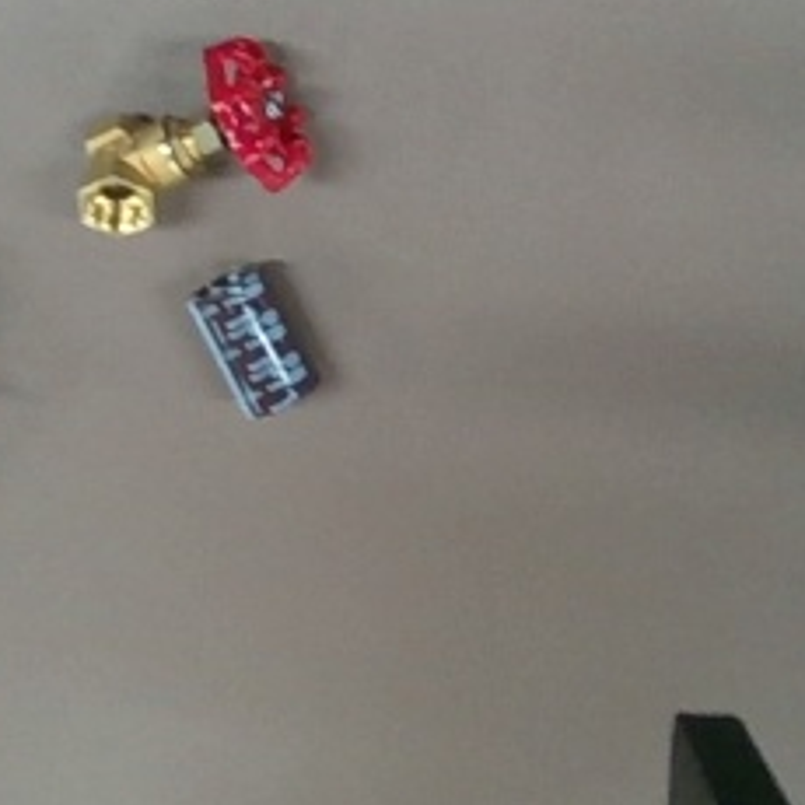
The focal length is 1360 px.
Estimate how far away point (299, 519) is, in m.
0.502
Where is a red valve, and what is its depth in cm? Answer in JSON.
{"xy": [257, 110], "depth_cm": 42.2}
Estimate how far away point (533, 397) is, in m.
0.482
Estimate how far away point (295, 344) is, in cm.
46.4
